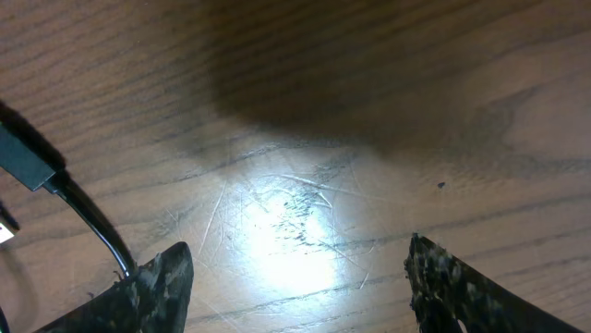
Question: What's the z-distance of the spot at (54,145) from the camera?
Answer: 12.9 centimeters

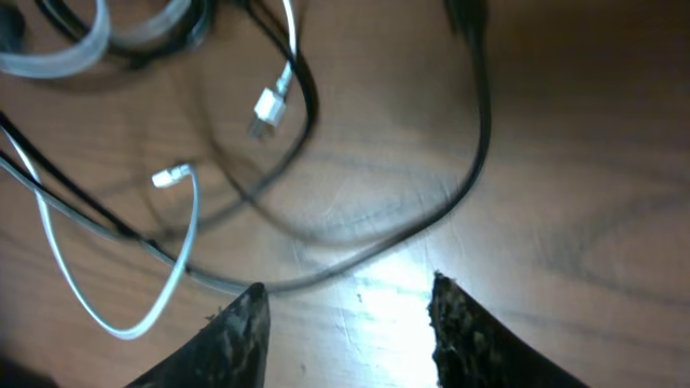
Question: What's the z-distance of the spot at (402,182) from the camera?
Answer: 17.9 centimeters

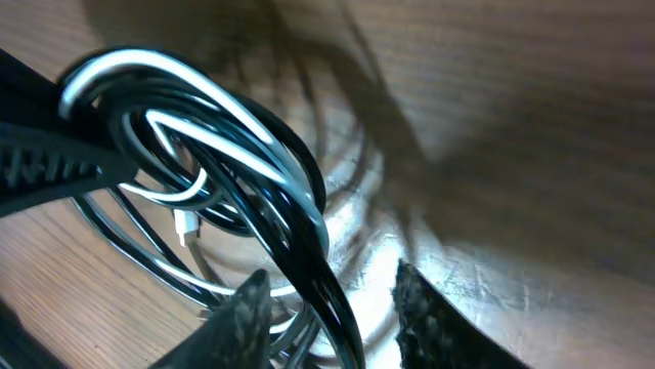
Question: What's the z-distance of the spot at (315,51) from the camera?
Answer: 11.9 centimeters

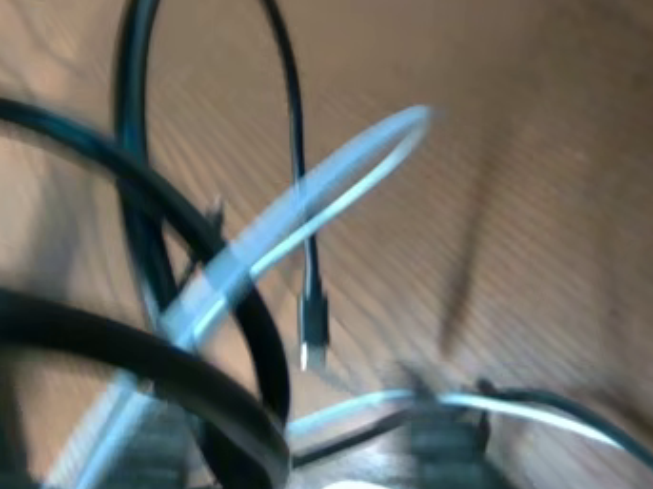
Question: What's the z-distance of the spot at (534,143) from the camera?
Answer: 24.8 centimeters

